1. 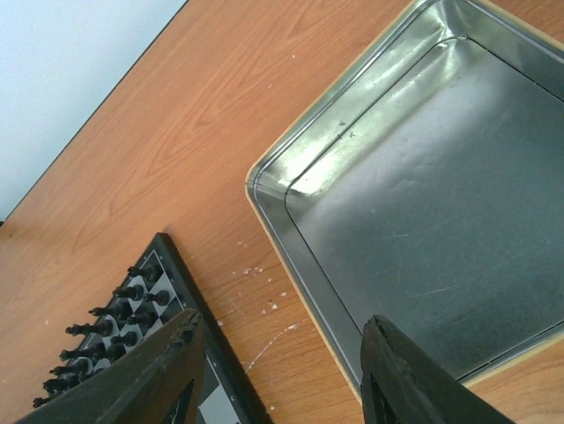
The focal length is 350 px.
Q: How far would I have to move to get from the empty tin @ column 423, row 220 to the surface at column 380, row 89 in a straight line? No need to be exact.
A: 100 millimeters
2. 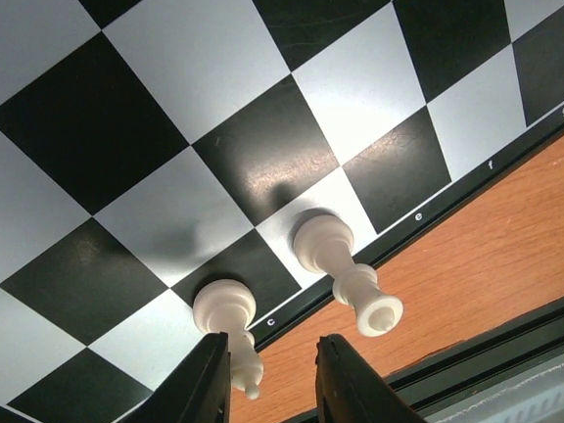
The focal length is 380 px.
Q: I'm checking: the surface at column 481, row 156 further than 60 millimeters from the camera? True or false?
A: true
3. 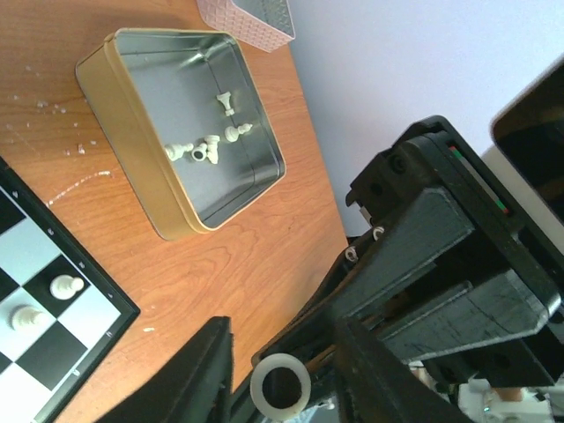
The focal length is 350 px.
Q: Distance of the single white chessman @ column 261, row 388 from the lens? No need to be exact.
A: 88 millimeters
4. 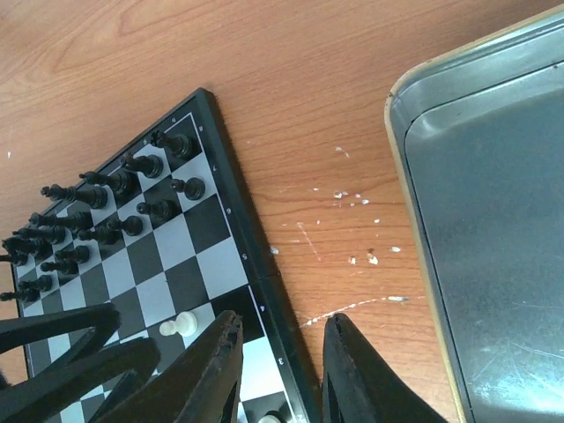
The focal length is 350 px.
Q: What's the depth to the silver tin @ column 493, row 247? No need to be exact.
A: 163 millimeters
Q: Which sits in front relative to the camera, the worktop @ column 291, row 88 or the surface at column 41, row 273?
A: the worktop @ column 291, row 88
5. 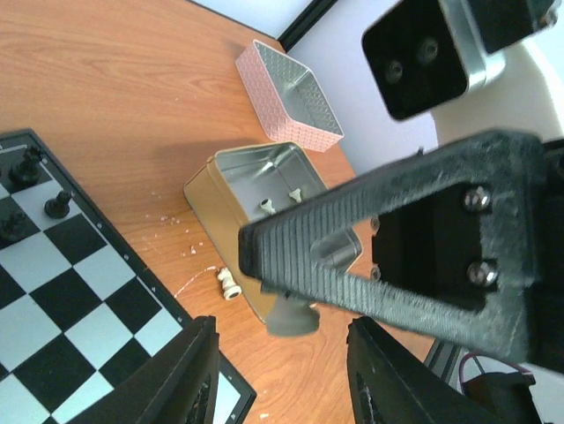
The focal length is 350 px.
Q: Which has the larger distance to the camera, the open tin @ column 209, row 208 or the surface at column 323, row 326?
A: the surface at column 323, row 326
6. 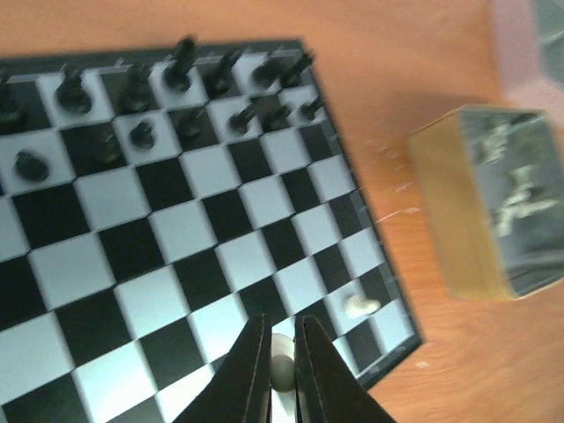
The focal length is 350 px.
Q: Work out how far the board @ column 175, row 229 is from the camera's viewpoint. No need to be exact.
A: 216 millimeters
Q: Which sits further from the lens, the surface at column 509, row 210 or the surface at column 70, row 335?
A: the surface at column 509, row 210
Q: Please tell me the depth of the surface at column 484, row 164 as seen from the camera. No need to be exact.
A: 424 millimeters
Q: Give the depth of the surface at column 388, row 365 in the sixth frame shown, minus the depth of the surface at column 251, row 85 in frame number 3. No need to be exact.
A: -144 millimeters
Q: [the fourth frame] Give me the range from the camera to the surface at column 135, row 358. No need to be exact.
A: 160 millimeters
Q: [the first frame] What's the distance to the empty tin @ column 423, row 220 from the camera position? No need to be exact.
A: 229 millimeters
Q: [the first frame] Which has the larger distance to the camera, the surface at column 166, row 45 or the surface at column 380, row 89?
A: the surface at column 166, row 45
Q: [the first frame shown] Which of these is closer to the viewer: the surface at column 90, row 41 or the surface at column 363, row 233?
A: the surface at column 363, row 233
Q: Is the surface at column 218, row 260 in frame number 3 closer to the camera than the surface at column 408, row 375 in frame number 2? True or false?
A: false
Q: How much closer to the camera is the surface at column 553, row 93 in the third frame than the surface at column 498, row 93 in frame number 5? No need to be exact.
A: 46 millimeters
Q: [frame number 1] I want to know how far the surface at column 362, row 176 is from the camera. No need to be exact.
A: 261 millimeters
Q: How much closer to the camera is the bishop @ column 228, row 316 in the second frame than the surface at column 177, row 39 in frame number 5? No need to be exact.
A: 389 millimeters
